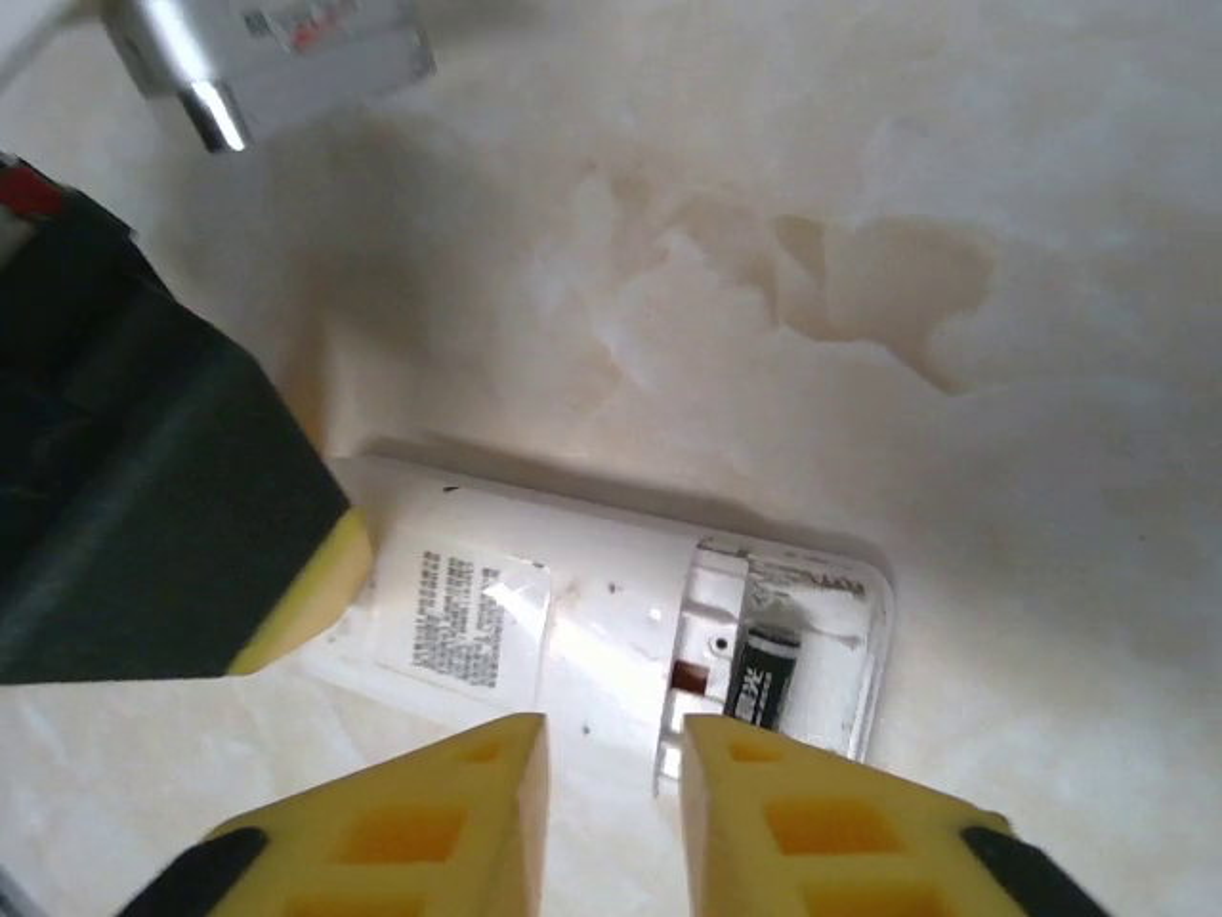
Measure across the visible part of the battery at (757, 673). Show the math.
Real span ≈ 1.0 cm
Edge pixels: (734, 667), (790, 682)
Span in pixels = √((790 - 734)² + (682 - 667)²) = 58 px
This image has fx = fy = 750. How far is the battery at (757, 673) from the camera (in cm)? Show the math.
Distance from the camera = focal length · real span / span in pixels = 750 · 1.0 / 58 = 12.9 cm
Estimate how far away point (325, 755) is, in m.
0.19
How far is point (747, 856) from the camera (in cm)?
6.1
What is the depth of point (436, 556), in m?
0.16
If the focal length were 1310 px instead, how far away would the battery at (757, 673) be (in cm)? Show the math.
Distance from the camera = focal length · real span / span in pixels = 1310 · 1.0 / 58 = 22.6 cm
